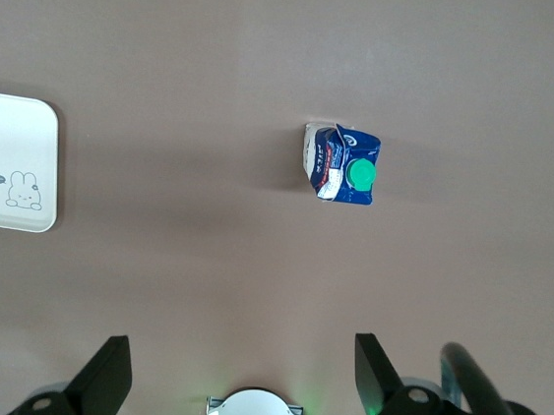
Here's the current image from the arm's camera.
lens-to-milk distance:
41.7 cm
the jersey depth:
jersey not found
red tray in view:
no
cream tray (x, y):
<0, 161>
